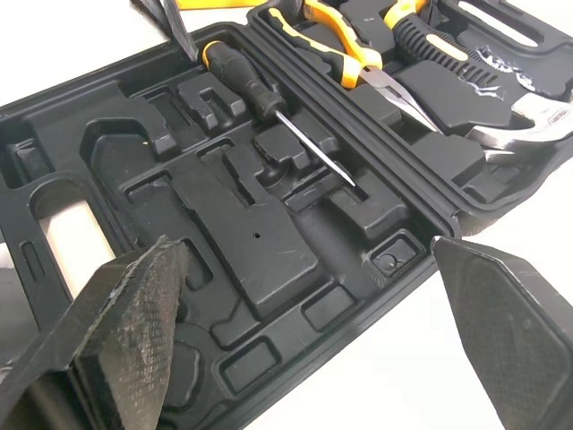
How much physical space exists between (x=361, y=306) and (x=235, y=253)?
0.07m

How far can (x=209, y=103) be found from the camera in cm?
23.5

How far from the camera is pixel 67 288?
0.530 feet

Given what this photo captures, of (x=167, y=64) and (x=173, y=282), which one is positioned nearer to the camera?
(x=173, y=282)

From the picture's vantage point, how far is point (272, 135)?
214 millimetres

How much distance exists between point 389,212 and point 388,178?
0.79 inches

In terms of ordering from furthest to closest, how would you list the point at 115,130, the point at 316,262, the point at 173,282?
the point at 115,130
the point at 316,262
the point at 173,282

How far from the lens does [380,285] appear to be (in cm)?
18.2

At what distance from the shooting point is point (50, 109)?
221 mm

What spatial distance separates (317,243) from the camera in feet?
0.63

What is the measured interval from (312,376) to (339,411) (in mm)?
19

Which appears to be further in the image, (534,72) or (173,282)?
(534,72)

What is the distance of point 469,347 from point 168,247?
3.01 inches

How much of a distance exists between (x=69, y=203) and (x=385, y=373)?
0.19 meters

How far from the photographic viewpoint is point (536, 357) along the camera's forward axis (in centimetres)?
6.1

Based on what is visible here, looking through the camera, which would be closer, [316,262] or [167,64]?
[316,262]

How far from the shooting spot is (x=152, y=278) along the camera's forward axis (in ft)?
0.24

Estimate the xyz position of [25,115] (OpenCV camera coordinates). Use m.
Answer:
(-0.162, -0.063, 0.216)

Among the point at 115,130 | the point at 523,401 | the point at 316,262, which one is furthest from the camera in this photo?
the point at 115,130

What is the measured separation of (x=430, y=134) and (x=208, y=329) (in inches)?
6.64

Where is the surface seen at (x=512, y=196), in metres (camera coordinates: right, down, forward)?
(0.120, -0.011, 0.186)

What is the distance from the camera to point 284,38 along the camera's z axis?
0.26 meters

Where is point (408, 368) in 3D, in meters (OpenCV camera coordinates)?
(0.059, 0.073, 0.168)
